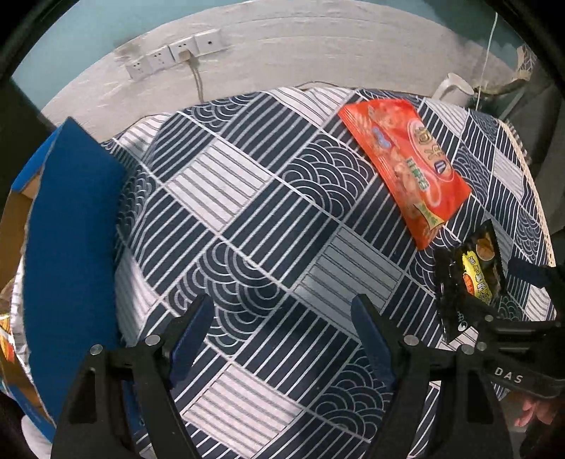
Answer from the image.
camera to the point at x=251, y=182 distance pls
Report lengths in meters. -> about 0.189 meters
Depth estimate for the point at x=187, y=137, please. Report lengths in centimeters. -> about 19.4 centimeters
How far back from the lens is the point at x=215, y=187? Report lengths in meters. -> about 0.185 meters
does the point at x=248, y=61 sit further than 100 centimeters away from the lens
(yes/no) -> no
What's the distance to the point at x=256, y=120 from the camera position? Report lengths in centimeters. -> about 19.5 centimeters
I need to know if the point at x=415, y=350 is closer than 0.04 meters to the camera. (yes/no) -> no
